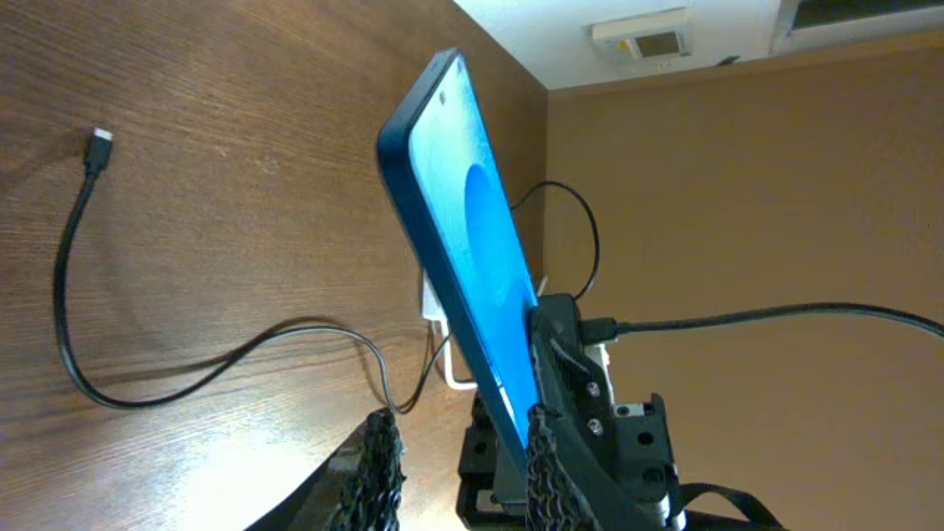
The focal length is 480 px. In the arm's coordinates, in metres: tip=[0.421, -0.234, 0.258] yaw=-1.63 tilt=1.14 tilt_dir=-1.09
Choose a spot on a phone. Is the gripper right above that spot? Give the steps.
Phone: at (471, 252)
Going straight down, the gripper lands: left of the image
Offset right in the image ≈ 0.031 m
Offset up in the image ≈ 0.039 m
Image right, in the arm's axes = (cos(yaw), sin(yaw)) = (cos(-1.63), sin(-1.63)) = (-0.059, -0.998)
Image up, in the arm's axes = (-sin(yaw), cos(yaw)) = (0.998, -0.059)
Move = offset right × image right + offset up × image up = 0.031 × (-0.059, -0.998) + 0.039 × (0.998, -0.059) = (0.037, -0.033) m
Goal = tip + move = (0.421, -0.234) + (0.037, -0.033) = (0.458, -0.267) m
Length of the move = √(0.037² + (-0.033)²) = 0.050 m
Lined up (within 0.02 m)? 0.050 ≥ 0.02, so no
